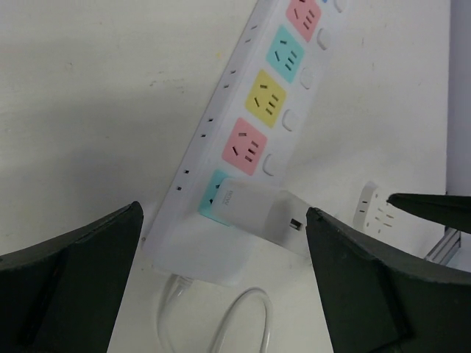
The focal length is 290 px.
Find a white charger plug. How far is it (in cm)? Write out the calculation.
Location: (263, 209)
Endpoints: (257, 236), (278, 188)
Apparent size = sqrt((278 - 257)**2 + (236 - 188)**2) = 52 px
Actual size ~ 3.0 cm
Depth = focal length * actual size / apparent size = 290 * 3.0 / 52 = 16.7 cm
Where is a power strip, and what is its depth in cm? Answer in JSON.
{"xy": [247, 132], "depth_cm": 21.4}
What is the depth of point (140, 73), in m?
0.192
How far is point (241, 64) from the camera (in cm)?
21.0
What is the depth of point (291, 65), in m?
0.233
